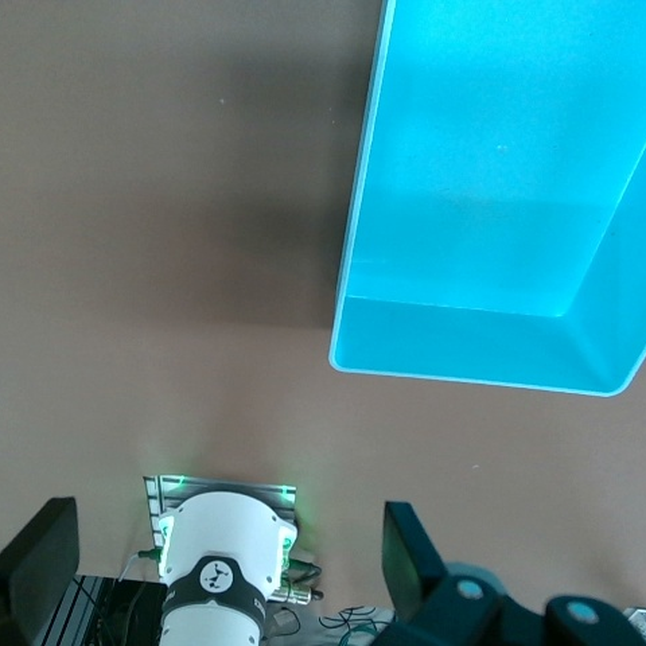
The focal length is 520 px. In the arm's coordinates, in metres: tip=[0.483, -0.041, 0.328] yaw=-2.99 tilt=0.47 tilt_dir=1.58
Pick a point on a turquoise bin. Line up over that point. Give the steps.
Turquoise bin: pixel (522, 241)
Going straight down, the gripper lands at: (279, 182)
Error right in the picture ~ 0.213 m
Error up in the picture ~ -0.048 m
Picture right, in the arm's axes = (cos(yaw), sin(yaw)) = (cos(-2.99), sin(-2.99)) = (-0.989, -0.151)
Picture up, in the arm's axes = (-sin(yaw), cos(yaw)) = (0.151, -0.989)
Move = error right * picture right + error up * picture up = 0.213 * (-0.989, -0.151) + (-0.048) * (0.151, -0.989) = (-0.218, 0.015) m
New position = tip + move = (0.483, -0.041) + (-0.218, 0.015) = (0.265, -0.026) m
Distance to move = sqrt((-0.218)**2 + 0.015**2) = 0.219 m
Lined up to begin with (within 0.02 m)? 0.219 >= 0.02, so no
